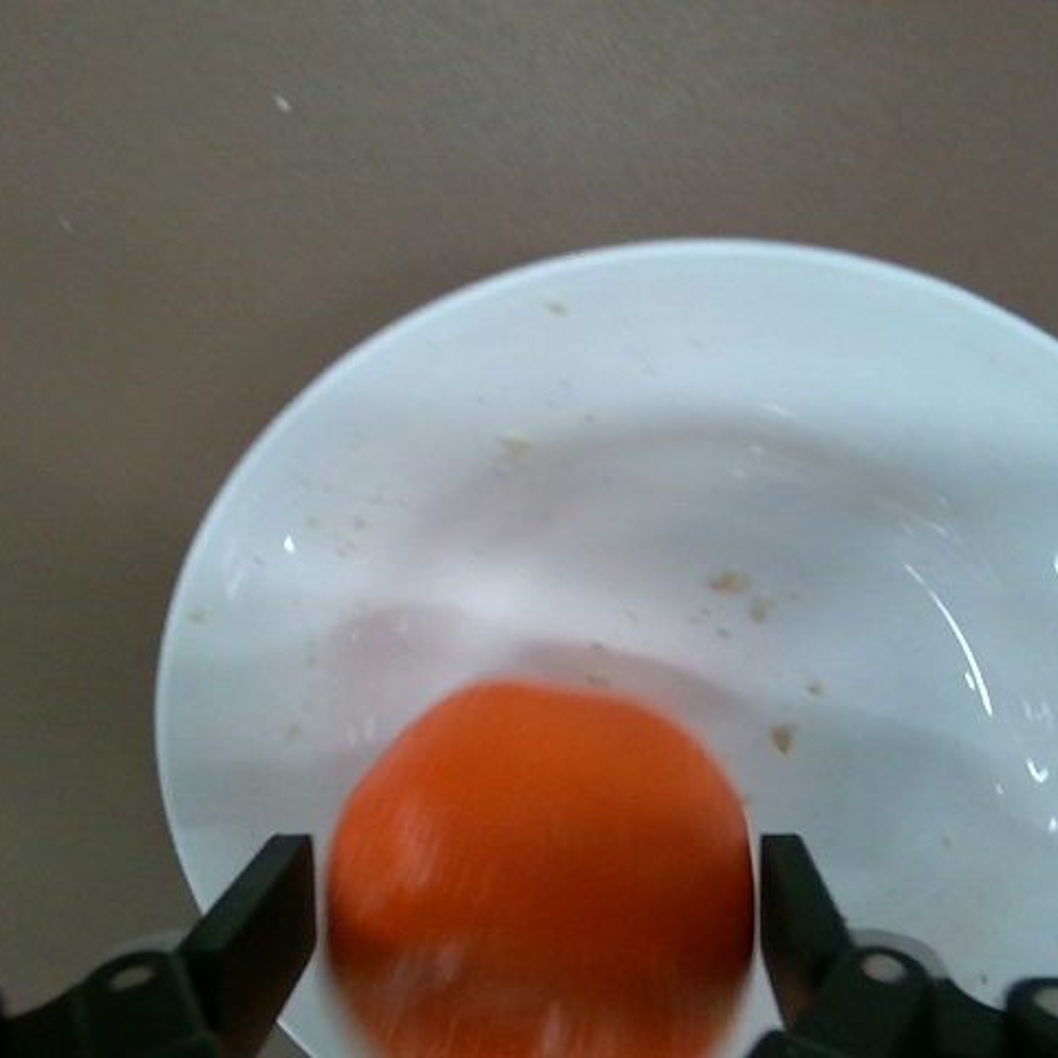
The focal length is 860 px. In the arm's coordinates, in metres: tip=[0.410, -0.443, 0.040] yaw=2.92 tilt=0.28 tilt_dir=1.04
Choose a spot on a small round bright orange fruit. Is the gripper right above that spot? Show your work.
Small round bright orange fruit: at (543, 849)
Spot straight below the gripper: (564, 729)
Gap right in the picture ≈ 0.005 m, after correcting for the viewing angle (in raw pixels, the point is left of the landing spot)
Gap up in the picture ≈ 0.024 m, after correcting for the viewing angle (in raw pixels, the point is below the landing spot)
Picture right, in the arm's axes = (cos(yaw), sin(yaw)) = (cos(2.92), sin(2.92)) = (-0.976, 0.220)
Picture up, in the arm's axes = (-sin(yaw), cos(yaw)) = (-0.220, -0.976)
Move = gap right * picture right + gap up * picture up = 0.005 * (-0.976, 0.220) + 0.024 * (-0.220, -0.976) = (-0.010, -0.022) m
New position = tip + move = (0.410, -0.443) + (-0.010, -0.022) = (0.400, -0.465) m
Distance to move = sqrt((-0.010)^2 + (-0.022)^2) = 0.024 m
Lined up (within 0.02 m)? 0.024 >= 0.02, so no
